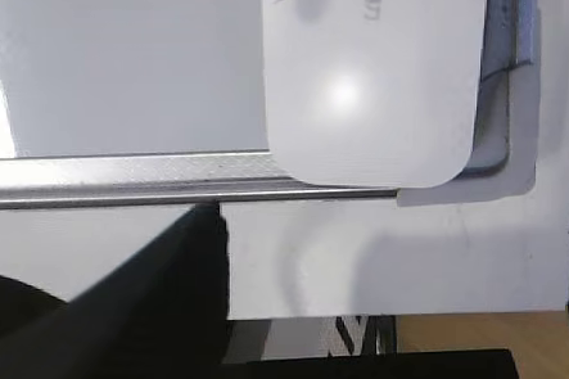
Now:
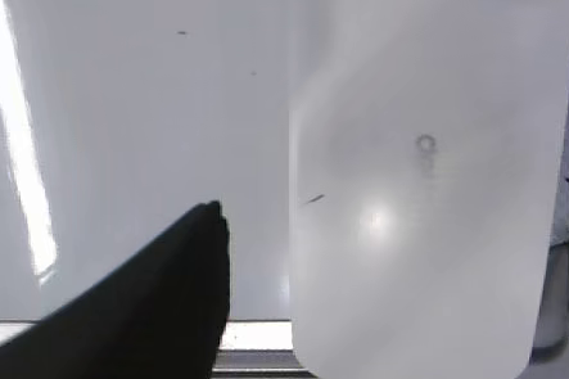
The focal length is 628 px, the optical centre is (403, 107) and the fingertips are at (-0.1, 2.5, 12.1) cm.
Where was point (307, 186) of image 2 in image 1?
out of view
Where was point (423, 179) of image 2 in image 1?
out of view
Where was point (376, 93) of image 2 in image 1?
out of view
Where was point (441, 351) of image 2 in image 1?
[395, 145]
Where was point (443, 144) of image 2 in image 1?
out of view
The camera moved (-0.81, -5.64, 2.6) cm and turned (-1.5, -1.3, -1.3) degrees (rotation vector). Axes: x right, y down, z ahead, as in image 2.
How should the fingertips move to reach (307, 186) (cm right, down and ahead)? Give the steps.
In image 1: out of view, so can't triangulate
Depth: about 14.6 cm
Right of the camera = (x - centre x) * depth / focal length = (307 - 403) * 14.6 / 628 = -2.2 cm
Down from the camera = (y - centre y) * depth / focal length = (186 - 107) * 14.6 / 628 = 1.8 cm
Offset = (right, down, depth) - fingertips = (-2.2, 1.8, 14.6) - (-0.1, 2.5, 12.1) = (-2.1, -0.7, 2.5) cm
Is that point where the fingertips would close? no
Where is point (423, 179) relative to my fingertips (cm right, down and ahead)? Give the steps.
In image 1: out of view, so can't triangulate
Depth: about 14.5 cm
Right of the camera = (x - centre x) * depth / focal length = (423 - 403) * 14.5 / 628 = 0.5 cm
Down from the camera = (y - centre y) * depth / focal length = (179 - 107) * 14.5 / 628 = 1.7 cm
Offset = (right, down, depth) - fingertips = (0.5, 1.7, 14.5) - (-0.1, 2.5, 12.1) = (0.6, -0.8, 2.4) cm
Is that point where the fingertips would close? no
